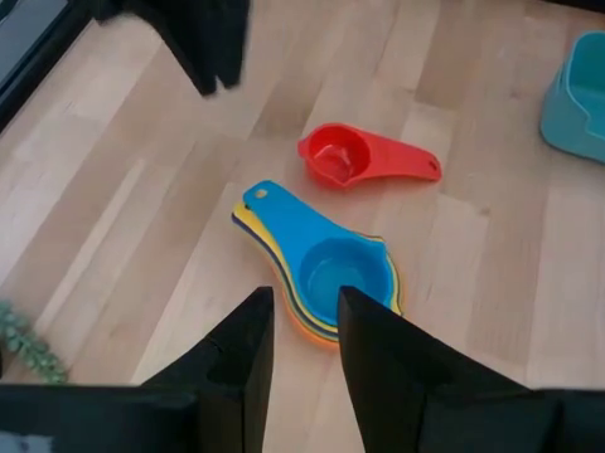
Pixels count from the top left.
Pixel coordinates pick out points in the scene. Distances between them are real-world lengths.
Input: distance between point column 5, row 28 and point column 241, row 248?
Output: 194.9 centimeters
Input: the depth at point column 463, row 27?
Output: 48.6 centimeters
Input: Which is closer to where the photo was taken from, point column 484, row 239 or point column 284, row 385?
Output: point column 284, row 385
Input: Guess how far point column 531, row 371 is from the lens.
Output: 32.6 centimeters
